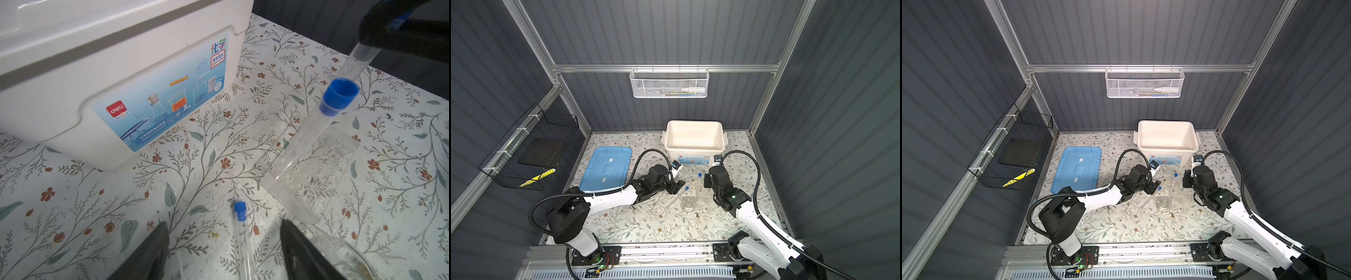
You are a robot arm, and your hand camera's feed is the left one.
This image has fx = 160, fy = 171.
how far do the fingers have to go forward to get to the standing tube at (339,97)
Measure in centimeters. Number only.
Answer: 3
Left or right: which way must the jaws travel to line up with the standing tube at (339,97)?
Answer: right
